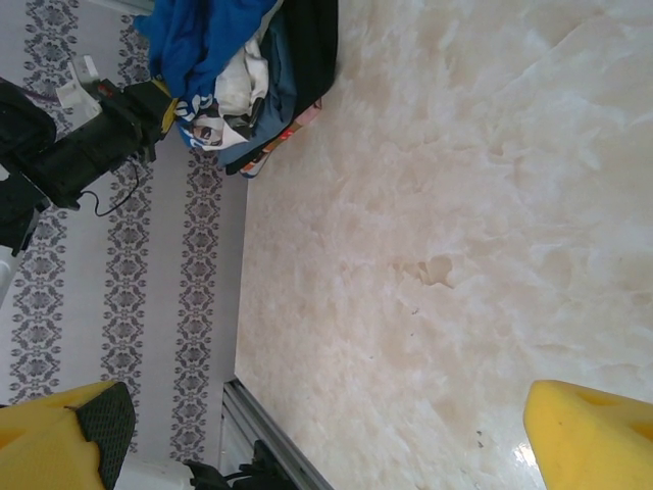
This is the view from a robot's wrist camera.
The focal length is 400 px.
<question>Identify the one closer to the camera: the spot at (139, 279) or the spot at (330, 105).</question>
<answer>the spot at (330, 105)</answer>
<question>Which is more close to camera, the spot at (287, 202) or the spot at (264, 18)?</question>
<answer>the spot at (264, 18)</answer>
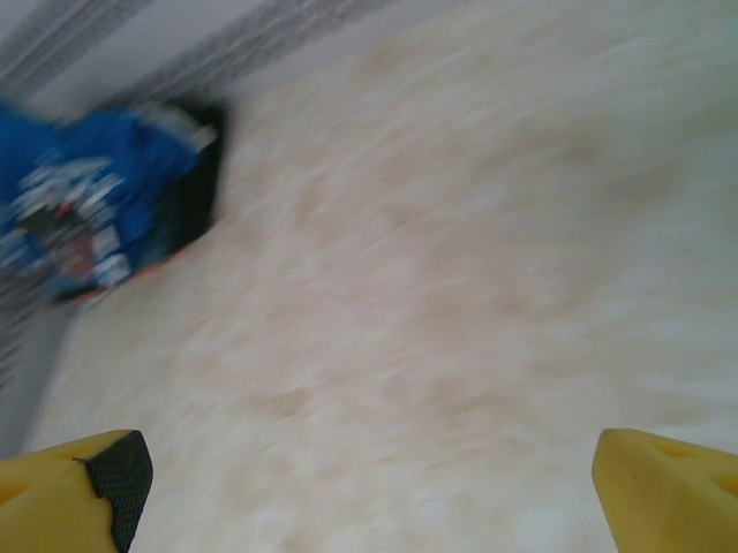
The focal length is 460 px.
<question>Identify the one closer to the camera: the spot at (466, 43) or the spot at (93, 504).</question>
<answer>the spot at (93, 504)</answer>
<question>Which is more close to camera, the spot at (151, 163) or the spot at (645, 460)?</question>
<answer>the spot at (645, 460)</answer>
